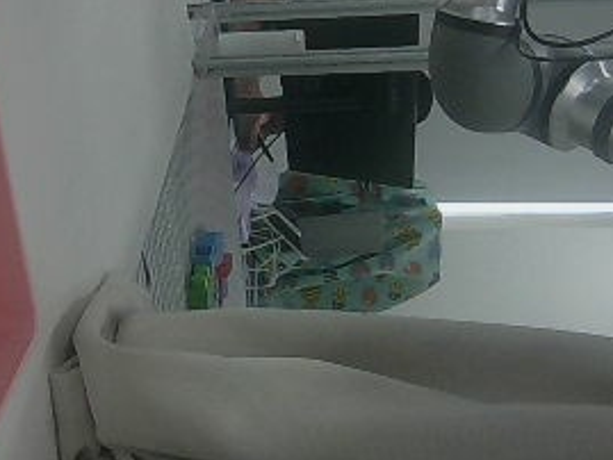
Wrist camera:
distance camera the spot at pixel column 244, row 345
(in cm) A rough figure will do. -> 99 centimetres.
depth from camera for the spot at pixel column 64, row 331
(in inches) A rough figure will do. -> 39 inches.
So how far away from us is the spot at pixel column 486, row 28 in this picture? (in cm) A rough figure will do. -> 116 centimetres.
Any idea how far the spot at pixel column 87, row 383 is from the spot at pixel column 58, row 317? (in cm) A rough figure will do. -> 8 centimetres.
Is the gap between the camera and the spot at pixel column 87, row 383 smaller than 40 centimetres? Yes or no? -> No.
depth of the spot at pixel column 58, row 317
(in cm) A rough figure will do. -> 97 centimetres.
